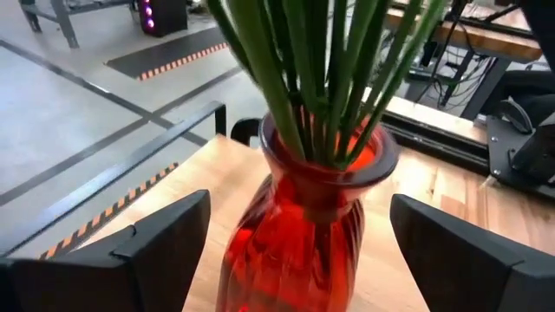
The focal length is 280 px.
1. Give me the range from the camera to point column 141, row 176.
It's roughly 158.7 centimeters from the lens.
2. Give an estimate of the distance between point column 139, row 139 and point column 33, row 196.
The distance is about 63.7 centimeters.
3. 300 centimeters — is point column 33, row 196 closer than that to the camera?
Yes
